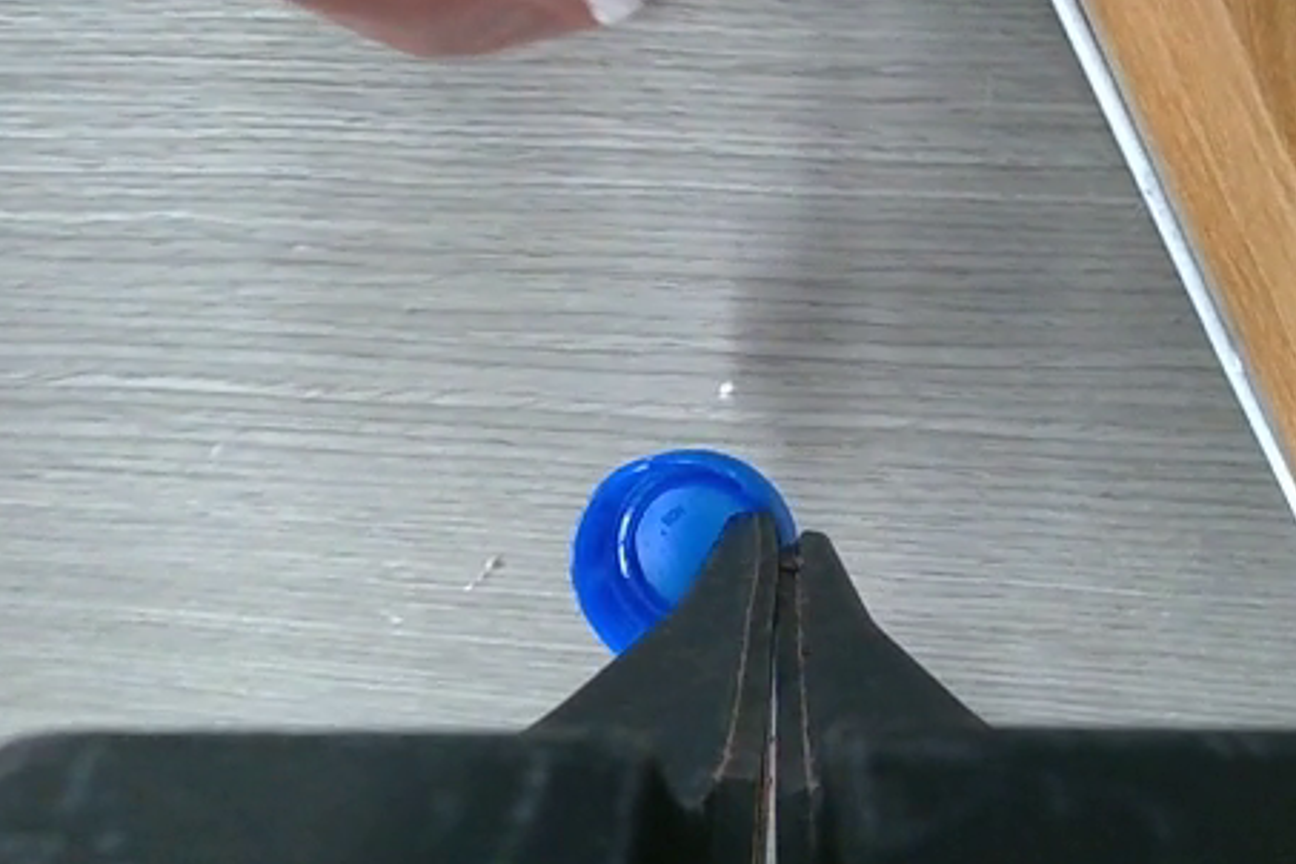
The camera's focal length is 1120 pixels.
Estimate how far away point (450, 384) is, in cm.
23.2
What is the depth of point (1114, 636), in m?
0.227
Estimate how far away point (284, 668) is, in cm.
25.2
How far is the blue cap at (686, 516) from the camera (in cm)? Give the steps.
Actual span ≈ 2.8 cm
Edge pixels: (576, 587), (757, 472)
Span in the image = √((757 − 576)² + (587 − 472)²) = 214 px
Distance = focal length × actual span ÷ span in the image = 1120 × 2.8 ÷ 214 = 14.7 cm
